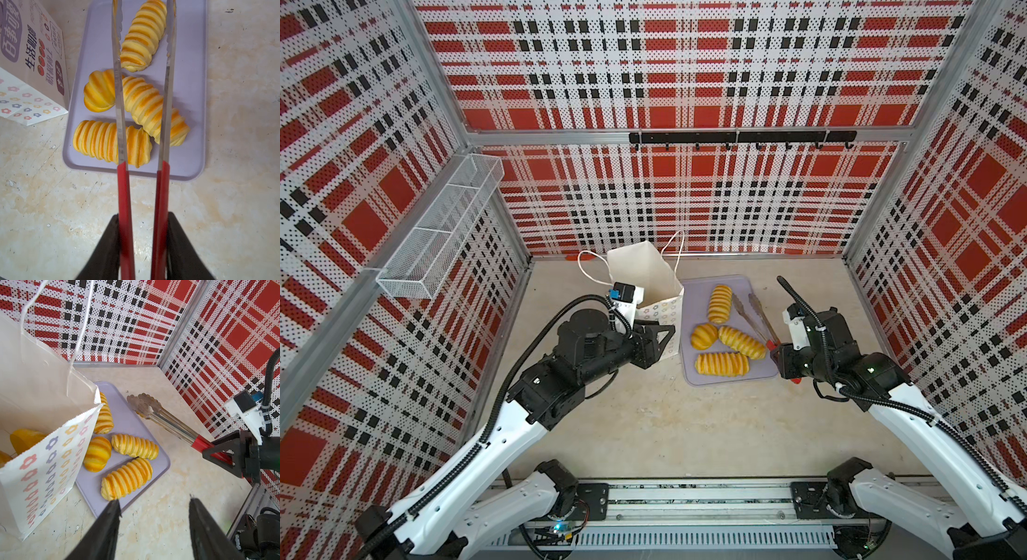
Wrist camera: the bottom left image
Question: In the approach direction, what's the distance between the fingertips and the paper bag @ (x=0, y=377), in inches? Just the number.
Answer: 8

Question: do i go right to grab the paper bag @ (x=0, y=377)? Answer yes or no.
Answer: no

